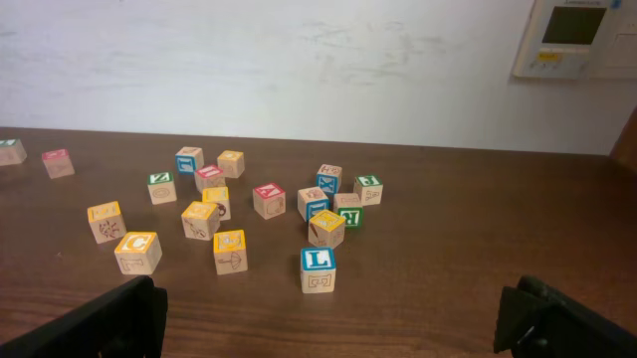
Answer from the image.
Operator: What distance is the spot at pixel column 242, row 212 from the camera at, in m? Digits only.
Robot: 0.423
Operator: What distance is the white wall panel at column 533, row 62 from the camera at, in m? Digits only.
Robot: 0.549
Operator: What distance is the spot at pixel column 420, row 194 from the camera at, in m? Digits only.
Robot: 0.478
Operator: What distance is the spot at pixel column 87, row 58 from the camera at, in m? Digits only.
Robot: 0.570
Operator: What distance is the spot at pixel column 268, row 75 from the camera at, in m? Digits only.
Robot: 0.579
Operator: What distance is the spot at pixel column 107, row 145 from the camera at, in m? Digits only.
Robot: 0.586
